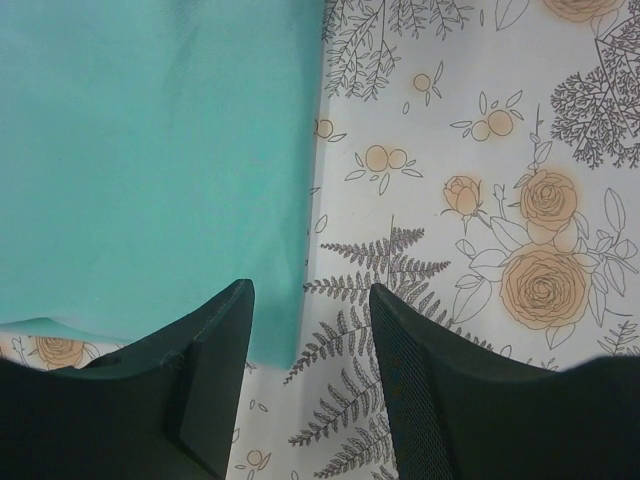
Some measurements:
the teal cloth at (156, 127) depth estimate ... 20 centimetres
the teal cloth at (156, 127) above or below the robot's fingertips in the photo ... Above
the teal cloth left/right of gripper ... Left
